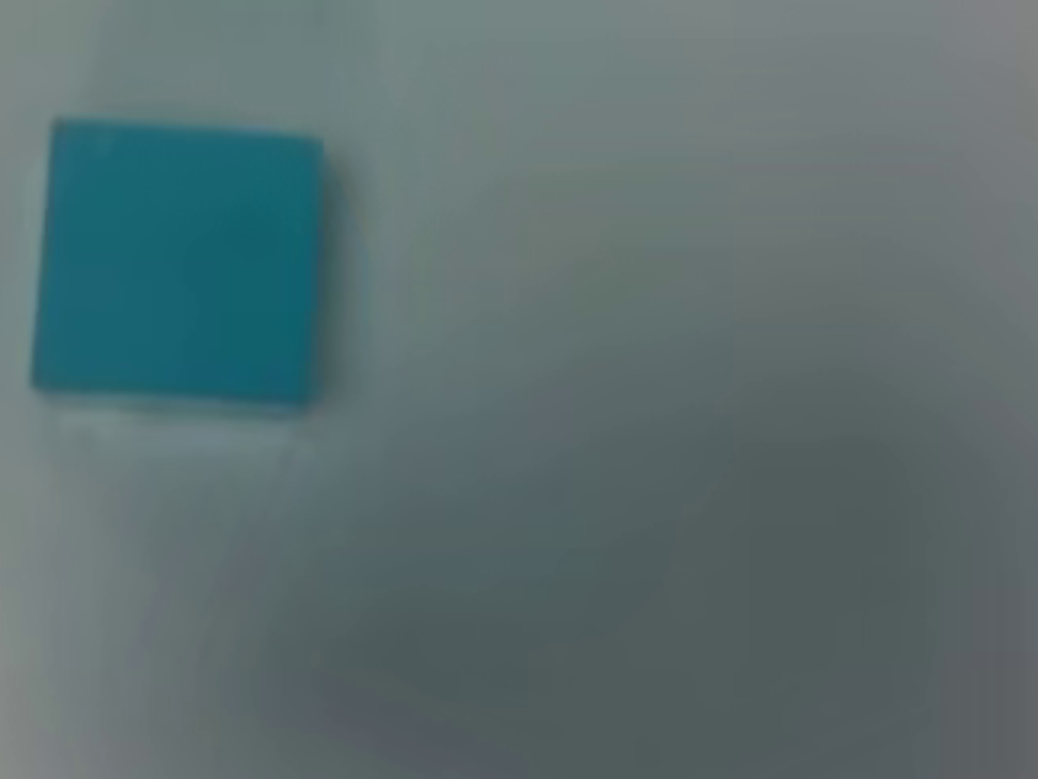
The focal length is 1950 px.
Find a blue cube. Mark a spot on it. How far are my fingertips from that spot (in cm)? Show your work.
Where the fingertips would meet: pixel (370, 697), depth ≈ 12.0 cm
Blue cube: pixel (181, 261), depth ≈ 28.0 cm
Ahead = object depth − fingertip depth = 28.0 − 12.0 = 16.0 cm
Right of the fingertips ≈ -2.4 cm
Down from the fingertips ≈ -2.3 cm
Total distance = √(ahead² + right² + down²) = √(16.0² + (-2.4)² + (-2.3)²) = 16.3 cm
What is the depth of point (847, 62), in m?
0.339
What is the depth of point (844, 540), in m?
0.321
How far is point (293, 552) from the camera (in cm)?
31.0
